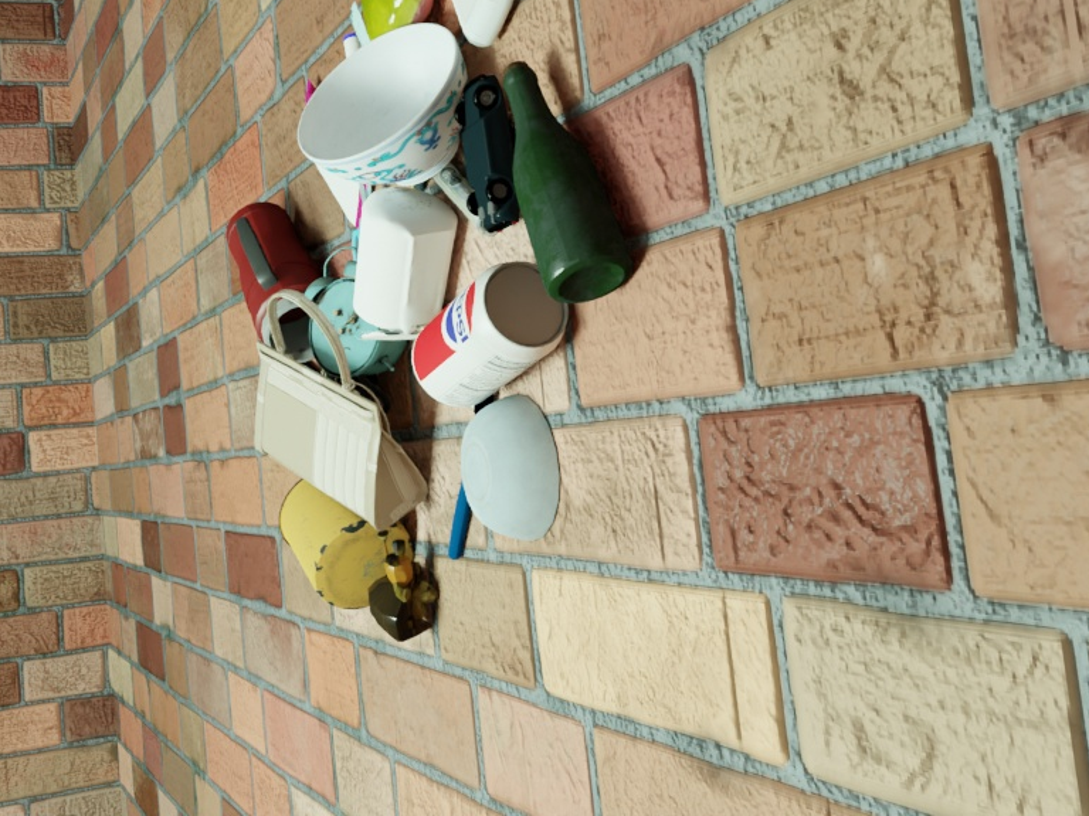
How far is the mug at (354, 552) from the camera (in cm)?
118.8
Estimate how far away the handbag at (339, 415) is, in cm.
112.3
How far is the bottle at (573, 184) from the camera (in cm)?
83.4
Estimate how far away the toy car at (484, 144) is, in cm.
93.4
